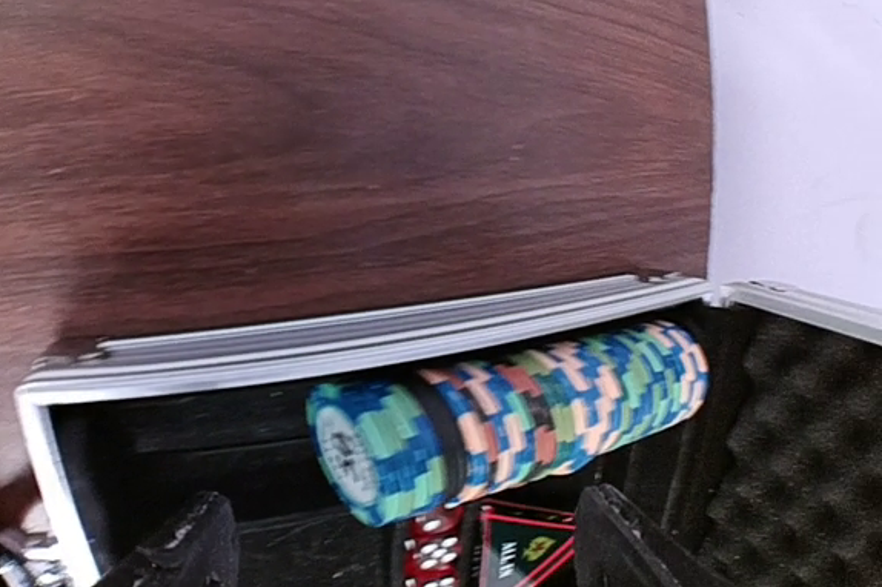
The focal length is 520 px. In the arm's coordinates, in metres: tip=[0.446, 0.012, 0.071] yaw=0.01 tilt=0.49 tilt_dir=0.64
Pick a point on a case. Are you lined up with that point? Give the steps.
Case: at (360, 338)
Going straight down, the gripper lands at: (375, 481)
Gap right in the picture ~ 0.004 m
Gap up in the picture ~ 0.029 m
Picture right, in the arm's axes = (cos(yaw), sin(yaw)) = (cos(0.01), sin(0.01)) = (1.000, 0.010)
Picture up, in the arm's axes = (-sin(yaw), cos(yaw)) = (-0.010, 1.000)
Move = gap right * picture right + gap up * picture up = 0.004 * (1.000, 0.010) + 0.029 * (-0.010, 1.000) = (0.004, 0.029) m
Target = tip + move = (0.446, 0.012) + (0.004, 0.029) = (0.450, 0.041) m
Distance to move = sqrt(0.004**2 + 0.029**2) = 0.029 m
Lined up (within 0.02 m)? 0.029 >= 0.02, so no
